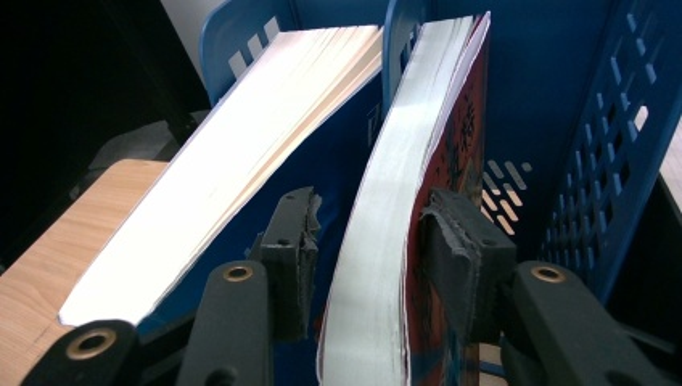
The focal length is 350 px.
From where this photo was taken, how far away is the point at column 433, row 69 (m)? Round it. 0.14m.
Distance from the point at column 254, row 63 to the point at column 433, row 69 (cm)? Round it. 9cm.
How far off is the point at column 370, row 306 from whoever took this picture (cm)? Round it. 8cm.
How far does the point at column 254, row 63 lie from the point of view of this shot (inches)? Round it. 7in.
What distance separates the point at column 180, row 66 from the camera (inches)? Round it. 58in.
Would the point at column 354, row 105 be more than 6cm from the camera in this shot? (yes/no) Yes.
